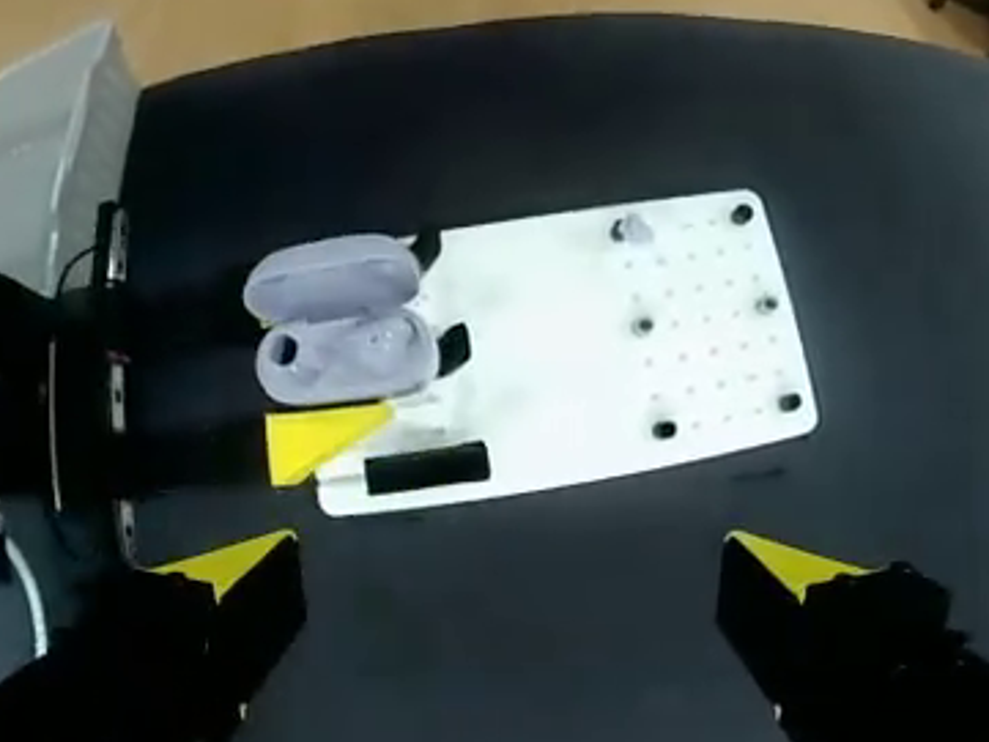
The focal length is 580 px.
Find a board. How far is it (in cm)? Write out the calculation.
Position in the image: (612, 338)
Opposite edges: (530, 217), (572, 482)
Size in pixels = √((572 − 530)² + (482 − 217)²) = 268 px
True size ≈ 15.9 cm
Distance = focal length × true size ÷ size in pixels = 580 × 15.9 ÷ 268 = 34.4 cm
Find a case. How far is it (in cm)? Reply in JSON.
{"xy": [352, 354], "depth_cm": 15.2}
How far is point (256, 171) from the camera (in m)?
0.365
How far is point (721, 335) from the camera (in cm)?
33.3
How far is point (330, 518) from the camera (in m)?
0.315
